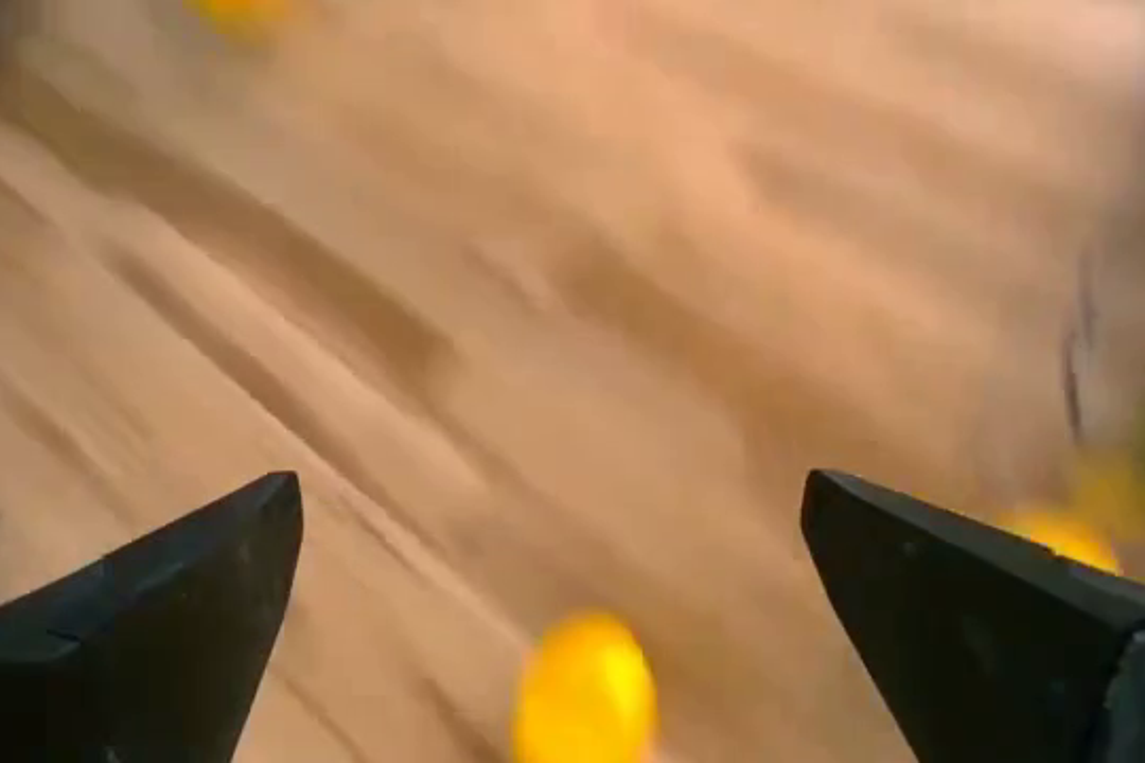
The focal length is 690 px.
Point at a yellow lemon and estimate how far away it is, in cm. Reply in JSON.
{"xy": [588, 696], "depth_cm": 25.3}
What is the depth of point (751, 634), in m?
0.281
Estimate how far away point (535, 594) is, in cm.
30.7
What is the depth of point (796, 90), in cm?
32.4
